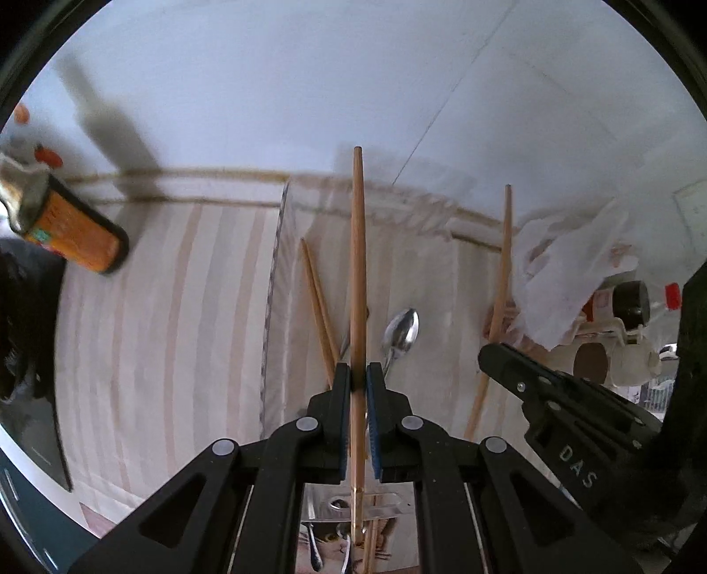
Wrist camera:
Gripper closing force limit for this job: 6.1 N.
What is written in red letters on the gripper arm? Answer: The letters on the arm are white or light grey, not red, and they read DAS.
Which lies at a shorter distance from the camera: the counter near (177, 309) or the spot at (402, 87)? Answer: The spot at (402, 87).
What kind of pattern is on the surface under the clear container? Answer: Pale stripes
which of the spot at (483, 319) and the spot at (231, 125) does the camera see from farther away Answer: The spot at (483, 319).
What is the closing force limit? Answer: The gripper's closing force limit is 6.1 N.
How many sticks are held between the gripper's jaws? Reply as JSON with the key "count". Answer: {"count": 1}
How far does the counter near (177, 309) sit from the spot at (231, 125) (cm)? Round it. Answer: About 18cm.
In this picture, how far from the camera is the spot at (190, 154) (cm)? Round it. Answer: About 18cm.
